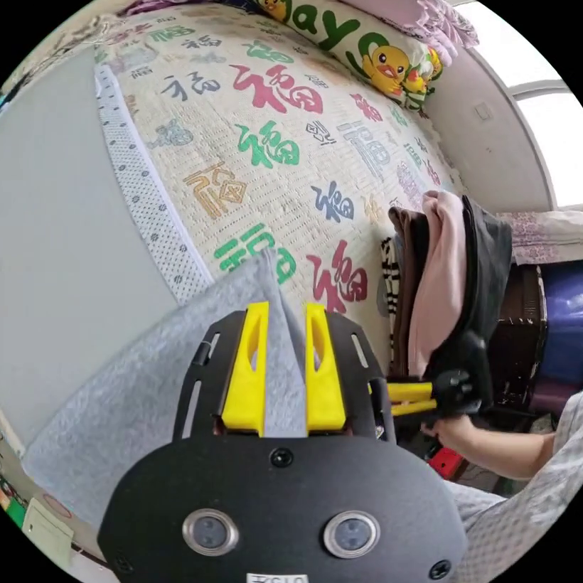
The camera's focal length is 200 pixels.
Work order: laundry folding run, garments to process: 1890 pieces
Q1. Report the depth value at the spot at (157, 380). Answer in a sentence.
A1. The estimated depth of the spot at (157, 380) from the camera is 7.1 in.

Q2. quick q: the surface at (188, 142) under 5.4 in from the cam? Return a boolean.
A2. false

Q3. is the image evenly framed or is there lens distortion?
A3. It has strong fisheye distortion with black corners.

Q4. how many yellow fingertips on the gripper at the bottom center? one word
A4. Two

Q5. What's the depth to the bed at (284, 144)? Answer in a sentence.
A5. Relative to the camera, the bed at (284, 144) sits at a depth of 11.7 in.

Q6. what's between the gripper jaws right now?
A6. Gray fabric

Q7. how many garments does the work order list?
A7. The work order lists 1890 pieces.

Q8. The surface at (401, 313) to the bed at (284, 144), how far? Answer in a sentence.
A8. A string stretched from the surface at (401, 313) to the bed at (284, 144) would measure 14.8 in.

